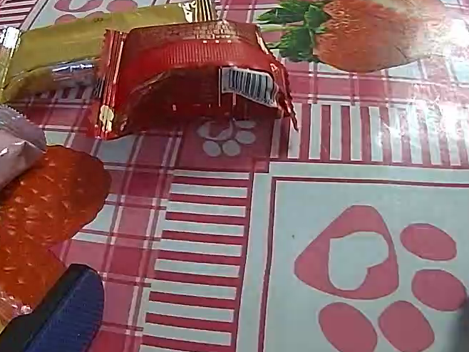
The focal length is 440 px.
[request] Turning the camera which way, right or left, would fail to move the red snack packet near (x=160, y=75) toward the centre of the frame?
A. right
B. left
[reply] A
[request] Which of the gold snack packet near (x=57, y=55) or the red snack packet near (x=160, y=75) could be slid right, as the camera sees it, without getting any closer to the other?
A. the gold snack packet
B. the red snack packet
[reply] B
